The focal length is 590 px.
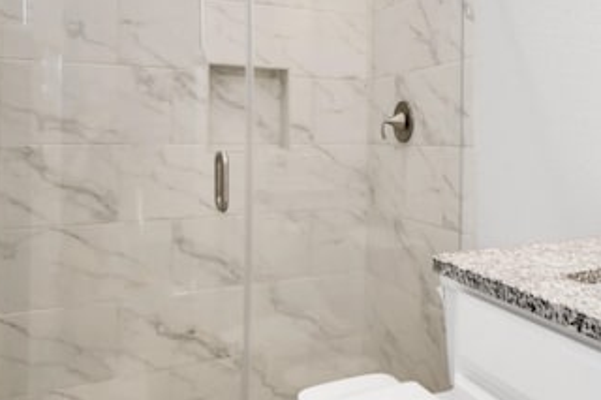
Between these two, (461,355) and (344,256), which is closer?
(461,355)

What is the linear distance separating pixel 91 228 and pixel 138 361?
463 mm

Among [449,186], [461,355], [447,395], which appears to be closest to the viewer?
[461,355]

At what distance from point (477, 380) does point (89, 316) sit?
56.6 inches

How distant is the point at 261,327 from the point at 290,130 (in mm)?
649

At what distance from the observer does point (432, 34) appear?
1854 mm

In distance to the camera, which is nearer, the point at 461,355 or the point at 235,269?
the point at 461,355

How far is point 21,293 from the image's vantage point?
6.34ft

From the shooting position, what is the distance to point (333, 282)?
211 cm

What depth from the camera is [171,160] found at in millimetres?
1963

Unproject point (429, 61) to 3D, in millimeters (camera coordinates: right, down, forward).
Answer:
(424, -458, 1870)

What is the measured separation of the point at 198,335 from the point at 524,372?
1.41m

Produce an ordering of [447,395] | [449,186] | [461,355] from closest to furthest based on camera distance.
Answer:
[461,355]
[447,395]
[449,186]

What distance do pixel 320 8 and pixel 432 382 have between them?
1275mm

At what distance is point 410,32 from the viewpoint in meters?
1.93

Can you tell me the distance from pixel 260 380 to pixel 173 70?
103cm

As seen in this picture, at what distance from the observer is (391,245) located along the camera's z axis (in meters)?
2.06

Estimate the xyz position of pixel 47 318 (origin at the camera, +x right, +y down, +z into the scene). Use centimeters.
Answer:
(-73, 34, 198)

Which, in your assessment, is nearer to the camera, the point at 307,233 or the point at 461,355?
the point at 461,355

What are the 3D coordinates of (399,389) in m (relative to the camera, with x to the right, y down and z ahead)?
(0.26, 0.48, 1.53)

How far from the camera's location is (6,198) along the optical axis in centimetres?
188

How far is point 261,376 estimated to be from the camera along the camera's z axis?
2.04 meters

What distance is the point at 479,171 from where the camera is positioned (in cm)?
172
